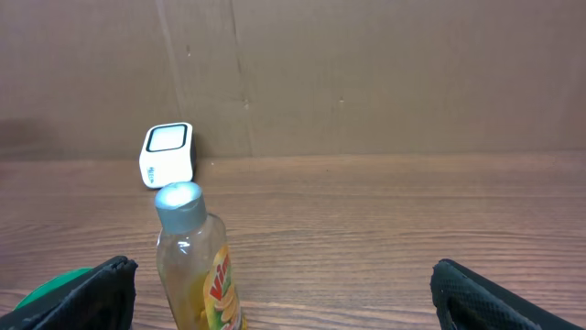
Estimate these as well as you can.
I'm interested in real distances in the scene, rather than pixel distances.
Prompt: Let me check the distance from the point at (117, 25) to the point at (134, 233).
Response: 41.3 centimetres.

Prompt: how far apart the point at (39, 104) and the point at (354, 285)
Response: 78.6 centimetres.

Prompt: Estimate the real-world distance between the point at (253, 219) and the point at (201, 214).
Response: 24.5 centimetres.

